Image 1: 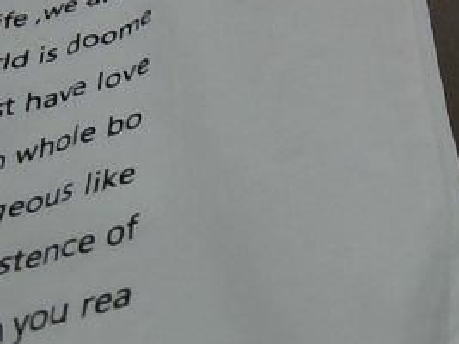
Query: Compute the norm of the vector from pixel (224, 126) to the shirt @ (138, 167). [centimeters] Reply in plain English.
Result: Around 3.4 cm, point to point.
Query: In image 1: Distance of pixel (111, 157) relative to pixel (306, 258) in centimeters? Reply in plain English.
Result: They're about 8.5 cm apart.
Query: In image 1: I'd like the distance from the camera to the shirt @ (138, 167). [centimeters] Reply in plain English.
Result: It's 28.5 cm away.
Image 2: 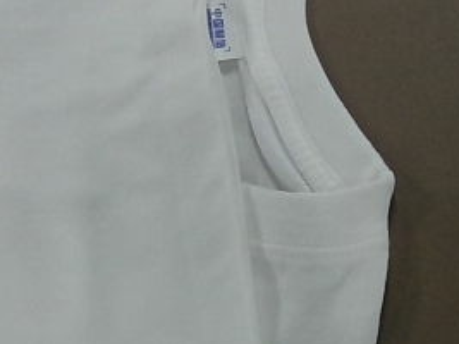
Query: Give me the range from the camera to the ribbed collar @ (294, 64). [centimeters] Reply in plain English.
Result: It's roughly 31.5 cm from the lens.
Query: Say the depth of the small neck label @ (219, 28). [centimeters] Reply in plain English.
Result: It's about 33.1 cm away.
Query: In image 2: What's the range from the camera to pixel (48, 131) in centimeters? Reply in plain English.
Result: 33.7 cm or so.
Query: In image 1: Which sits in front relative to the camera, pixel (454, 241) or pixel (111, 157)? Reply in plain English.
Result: Closer: pixel (454, 241)
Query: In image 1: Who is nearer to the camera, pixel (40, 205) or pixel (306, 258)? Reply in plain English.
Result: Looks like pixel (306, 258).
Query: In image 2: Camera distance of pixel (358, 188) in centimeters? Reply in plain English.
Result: 28.6 cm from the camera.
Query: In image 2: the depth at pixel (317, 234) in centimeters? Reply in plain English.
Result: It's roughly 28.8 cm from the lens.
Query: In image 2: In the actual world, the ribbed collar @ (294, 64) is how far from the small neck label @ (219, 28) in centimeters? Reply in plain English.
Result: Around 3.7 cm.
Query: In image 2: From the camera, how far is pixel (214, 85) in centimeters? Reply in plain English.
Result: Pixel (214, 85) sits about 32.0 cm away.
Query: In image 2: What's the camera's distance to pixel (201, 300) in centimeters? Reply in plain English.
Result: Approximately 29.5 cm.
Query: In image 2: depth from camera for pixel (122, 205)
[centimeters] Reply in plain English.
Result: About 31.7 cm from the camera.
